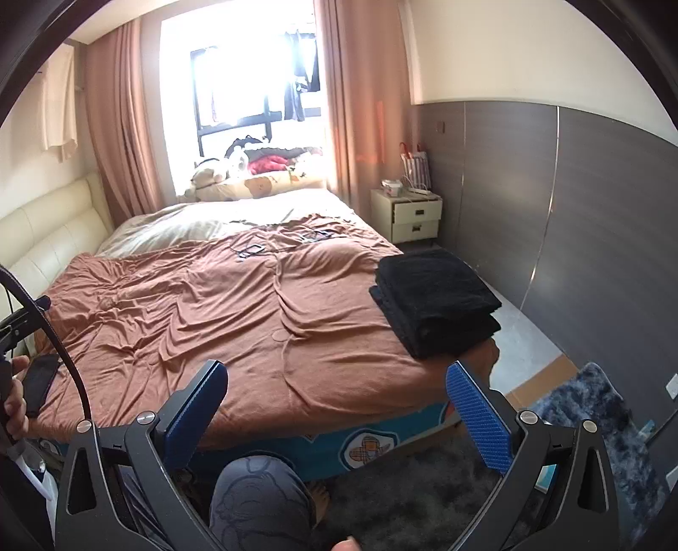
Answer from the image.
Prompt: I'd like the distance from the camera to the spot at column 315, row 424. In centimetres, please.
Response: 37.7 centimetres.

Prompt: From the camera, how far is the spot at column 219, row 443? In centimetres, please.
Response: 34.4 centimetres.

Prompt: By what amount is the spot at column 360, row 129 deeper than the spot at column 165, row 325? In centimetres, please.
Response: 84.6 centimetres.

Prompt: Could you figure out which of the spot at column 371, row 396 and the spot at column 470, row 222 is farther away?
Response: The spot at column 470, row 222.

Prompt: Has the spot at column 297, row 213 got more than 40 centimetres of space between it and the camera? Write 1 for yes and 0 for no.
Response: 1

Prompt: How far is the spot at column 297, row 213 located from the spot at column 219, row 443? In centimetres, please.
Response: 87.8 centimetres.

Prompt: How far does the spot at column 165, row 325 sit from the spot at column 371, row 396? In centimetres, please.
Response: 50.4 centimetres.

